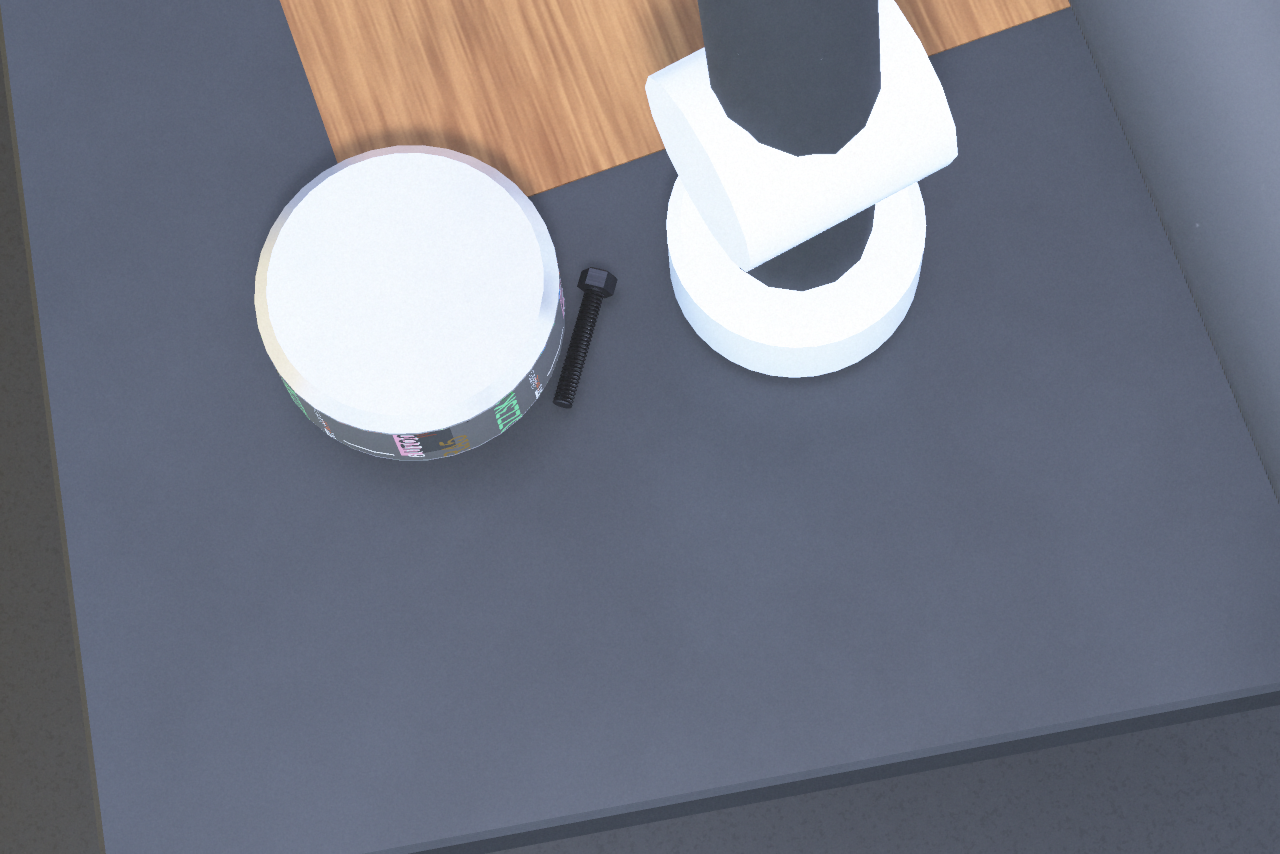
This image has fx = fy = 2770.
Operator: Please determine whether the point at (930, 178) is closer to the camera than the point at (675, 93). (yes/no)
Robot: no
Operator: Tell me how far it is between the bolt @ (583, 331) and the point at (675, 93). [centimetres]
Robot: 12.6
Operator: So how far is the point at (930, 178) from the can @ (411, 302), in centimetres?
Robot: 15.8
